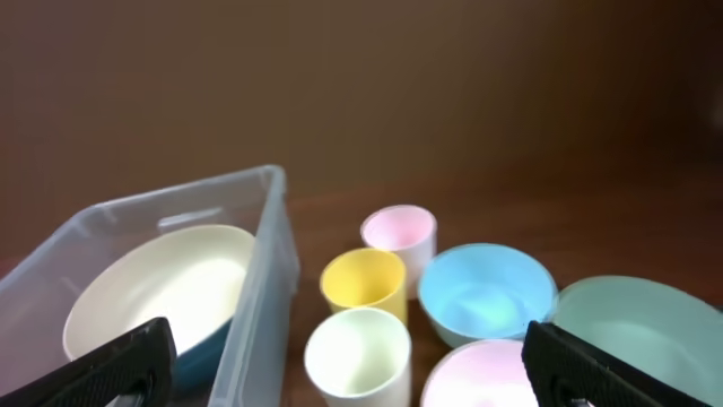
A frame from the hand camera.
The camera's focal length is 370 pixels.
**Which sideways direction should the gripper take to stay clear of the blue bowl at (488, 289)? Return JSON.**
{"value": "left"}

**The mint green round bowl at (634, 315) stays put; to reach it, must the container at (237, 198) move farther from the camera or closer to it? Return JSON.**
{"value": "closer"}

**The container at (237, 198) is staying where it is; to get the pale pink round plastic bowl at (478, 378) there, must it go farther from the camera or closer to it? Return JSON.**
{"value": "farther"}

**Which way along the image's horizontal axis does the blue bowl at (488, 289) need to go to meet the mint green round bowl at (634, 315)? Reply with left or right. Return JSON.**
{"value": "right"}

**Tell me whether the mint green round bowl at (634, 315) is left or right of the container at (237, 198) in the image. Return JSON.**
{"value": "right"}

**are the fingers sitting to the left of the pale pink round plastic bowl at (478, 378)? Return JSON.**
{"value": true}

